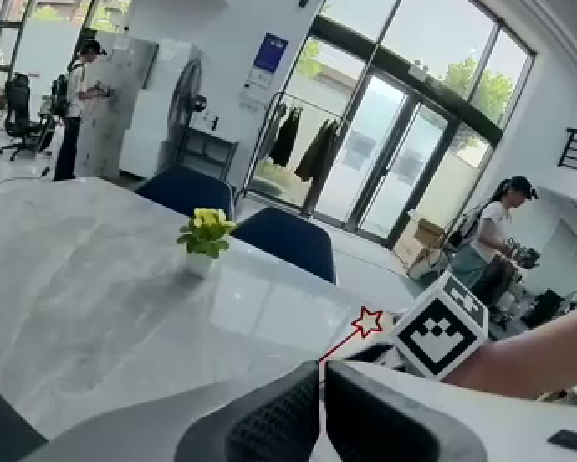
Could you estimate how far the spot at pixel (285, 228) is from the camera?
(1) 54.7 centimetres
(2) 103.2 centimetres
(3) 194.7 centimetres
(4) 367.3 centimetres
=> (2) 103.2 centimetres
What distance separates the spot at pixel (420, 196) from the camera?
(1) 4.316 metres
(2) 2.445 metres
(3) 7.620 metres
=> (1) 4.316 metres
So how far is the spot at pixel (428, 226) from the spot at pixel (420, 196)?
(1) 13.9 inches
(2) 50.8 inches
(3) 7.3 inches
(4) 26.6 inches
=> (4) 26.6 inches
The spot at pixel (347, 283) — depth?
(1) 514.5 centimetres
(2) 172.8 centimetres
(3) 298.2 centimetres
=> (3) 298.2 centimetres
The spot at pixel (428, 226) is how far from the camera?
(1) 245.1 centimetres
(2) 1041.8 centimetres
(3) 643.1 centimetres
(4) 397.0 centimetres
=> (4) 397.0 centimetres
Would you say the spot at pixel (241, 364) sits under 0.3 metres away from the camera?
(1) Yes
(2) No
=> (2) No
